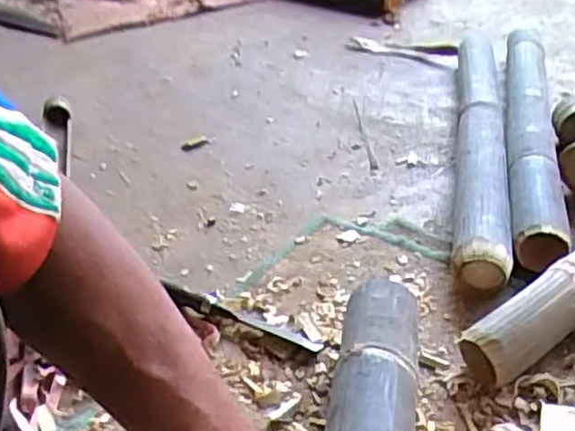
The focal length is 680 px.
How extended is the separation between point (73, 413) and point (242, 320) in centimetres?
18.7

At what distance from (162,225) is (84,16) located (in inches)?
36.06

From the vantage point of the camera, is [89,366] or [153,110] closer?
[89,366]

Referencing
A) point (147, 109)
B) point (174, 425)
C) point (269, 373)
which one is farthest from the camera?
point (147, 109)

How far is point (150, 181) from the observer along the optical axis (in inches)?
40.99

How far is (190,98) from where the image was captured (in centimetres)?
123.6

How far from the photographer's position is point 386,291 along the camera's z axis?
2.107 feet

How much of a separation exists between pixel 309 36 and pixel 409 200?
527mm

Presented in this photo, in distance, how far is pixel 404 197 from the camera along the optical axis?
89.4 cm

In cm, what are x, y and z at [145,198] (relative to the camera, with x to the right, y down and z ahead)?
(-21.3, -2.5, 103.2)

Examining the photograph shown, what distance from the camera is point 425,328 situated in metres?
0.69

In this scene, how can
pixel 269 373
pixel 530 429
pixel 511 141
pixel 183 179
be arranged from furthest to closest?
pixel 183 179 > pixel 511 141 > pixel 269 373 > pixel 530 429

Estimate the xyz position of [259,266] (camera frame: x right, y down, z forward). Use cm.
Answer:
(-3.3, 6.1, 80.9)

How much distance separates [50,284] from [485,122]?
0.70 metres

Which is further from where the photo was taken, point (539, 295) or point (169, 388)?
point (539, 295)

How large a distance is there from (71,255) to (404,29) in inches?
44.35

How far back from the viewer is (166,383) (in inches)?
14.63

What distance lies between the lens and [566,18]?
1314mm

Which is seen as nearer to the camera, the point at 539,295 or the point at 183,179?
the point at 539,295

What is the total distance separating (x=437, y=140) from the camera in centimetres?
101.4

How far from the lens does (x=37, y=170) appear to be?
332mm

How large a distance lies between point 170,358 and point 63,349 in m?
0.06

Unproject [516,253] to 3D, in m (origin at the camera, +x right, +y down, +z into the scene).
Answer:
(0.246, 0.041, 0.721)
